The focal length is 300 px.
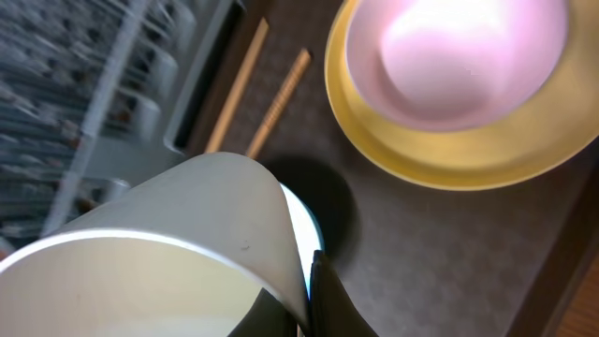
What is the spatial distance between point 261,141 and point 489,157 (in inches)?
6.95

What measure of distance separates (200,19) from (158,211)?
0.236 meters

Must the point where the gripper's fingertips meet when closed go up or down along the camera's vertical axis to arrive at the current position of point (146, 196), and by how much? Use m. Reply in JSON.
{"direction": "up", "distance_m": 0.028}

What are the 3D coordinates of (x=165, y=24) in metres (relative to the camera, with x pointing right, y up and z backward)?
(-0.102, 0.110, -0.233)

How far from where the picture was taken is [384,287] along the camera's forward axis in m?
0.228

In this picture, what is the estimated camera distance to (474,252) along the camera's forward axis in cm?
20.9

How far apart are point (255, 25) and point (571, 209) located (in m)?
0.282

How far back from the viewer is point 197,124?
29.1 cm

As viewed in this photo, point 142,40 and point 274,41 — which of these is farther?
point 274,41

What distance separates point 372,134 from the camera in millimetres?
233

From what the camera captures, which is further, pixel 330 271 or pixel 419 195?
pixel 419 195

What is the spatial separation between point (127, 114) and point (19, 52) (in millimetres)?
301

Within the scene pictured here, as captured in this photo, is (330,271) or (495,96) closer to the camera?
(330,271)

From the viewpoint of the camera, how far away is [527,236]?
19.9 centimetres

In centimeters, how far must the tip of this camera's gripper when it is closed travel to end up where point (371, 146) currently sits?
15.4

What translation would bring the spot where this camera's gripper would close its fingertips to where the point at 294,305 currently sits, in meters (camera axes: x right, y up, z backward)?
(0.000, 0.006, 0.032)

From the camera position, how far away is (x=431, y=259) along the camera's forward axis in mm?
218

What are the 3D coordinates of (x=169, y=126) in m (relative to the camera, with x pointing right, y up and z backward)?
(-0.112, 0.036, -0.268)

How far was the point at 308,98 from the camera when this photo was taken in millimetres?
262

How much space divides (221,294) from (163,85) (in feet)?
0.657

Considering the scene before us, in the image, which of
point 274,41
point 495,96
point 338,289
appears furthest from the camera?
point 274,41

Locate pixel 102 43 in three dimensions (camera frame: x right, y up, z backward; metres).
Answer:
(-0.220, 0.140, -0.341)

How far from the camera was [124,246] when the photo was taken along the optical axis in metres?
0.095

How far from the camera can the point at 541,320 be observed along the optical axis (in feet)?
0.632

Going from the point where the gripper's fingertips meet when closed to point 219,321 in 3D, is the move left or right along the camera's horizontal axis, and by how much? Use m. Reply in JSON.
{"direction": "left", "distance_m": 0.027}

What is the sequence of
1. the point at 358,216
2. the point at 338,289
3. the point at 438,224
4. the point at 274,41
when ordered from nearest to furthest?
the point at 338,289, the point at 438,224, the point at 358,216, the point at 274,41

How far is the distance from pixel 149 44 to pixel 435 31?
213 millimetres
